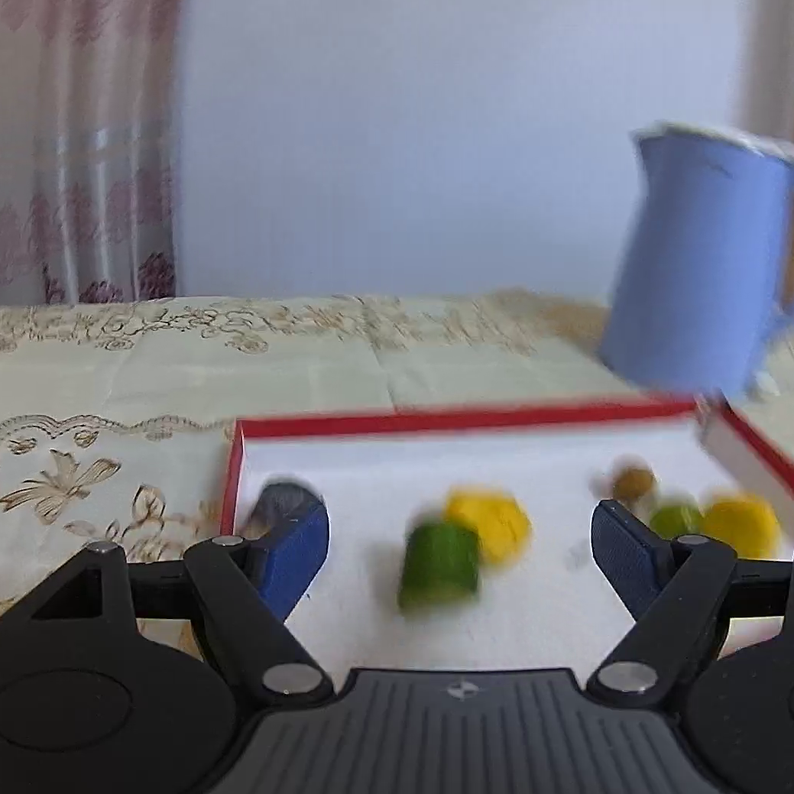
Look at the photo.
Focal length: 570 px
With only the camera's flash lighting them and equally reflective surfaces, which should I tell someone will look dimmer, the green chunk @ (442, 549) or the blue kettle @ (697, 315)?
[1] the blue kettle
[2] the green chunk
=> [1]
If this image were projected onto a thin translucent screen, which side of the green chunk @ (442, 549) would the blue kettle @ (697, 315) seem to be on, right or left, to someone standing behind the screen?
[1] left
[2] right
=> [1]
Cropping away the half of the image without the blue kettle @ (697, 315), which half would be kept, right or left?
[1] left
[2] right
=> [2]
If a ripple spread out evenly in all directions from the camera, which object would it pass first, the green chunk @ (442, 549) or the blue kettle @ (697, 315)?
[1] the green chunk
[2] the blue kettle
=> [1]
